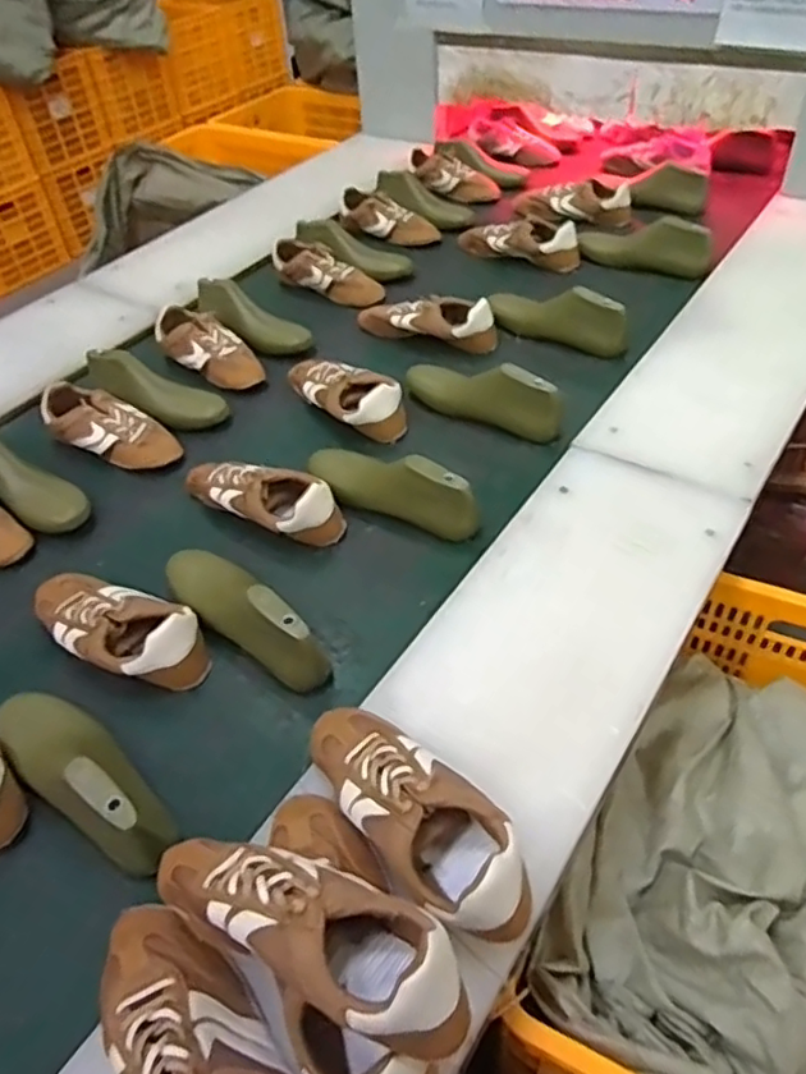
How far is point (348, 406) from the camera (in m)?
1.159
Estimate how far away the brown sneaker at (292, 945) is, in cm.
53.3
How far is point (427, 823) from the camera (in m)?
0.611
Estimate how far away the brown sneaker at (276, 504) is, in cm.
103.6
